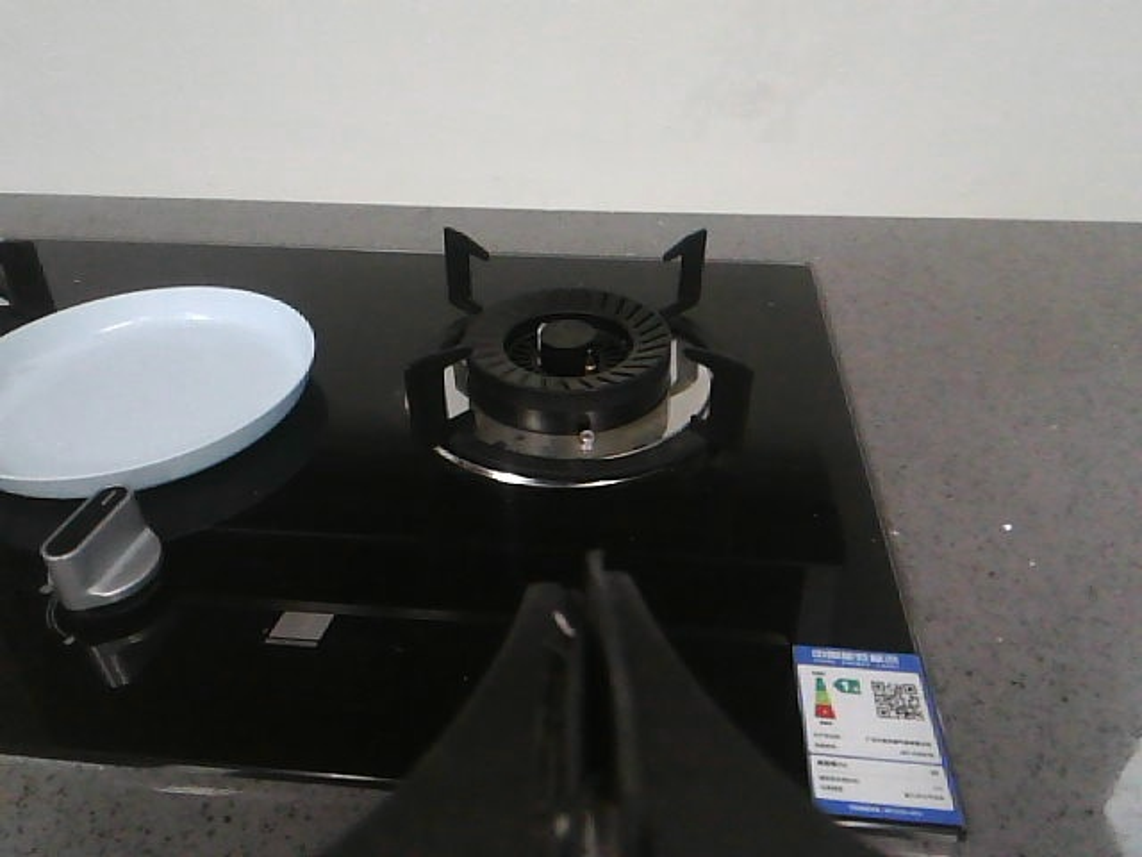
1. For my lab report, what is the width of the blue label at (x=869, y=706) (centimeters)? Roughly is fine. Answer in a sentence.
From the image, the width of the blue label at (x=869, y=706) is estimated at 5 cm.
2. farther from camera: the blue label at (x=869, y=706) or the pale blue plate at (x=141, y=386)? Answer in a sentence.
Of the two, the blue label at (x=869, y=706) and the pale blue plate at (x=141, y=386), the farther is the pale blue plate.
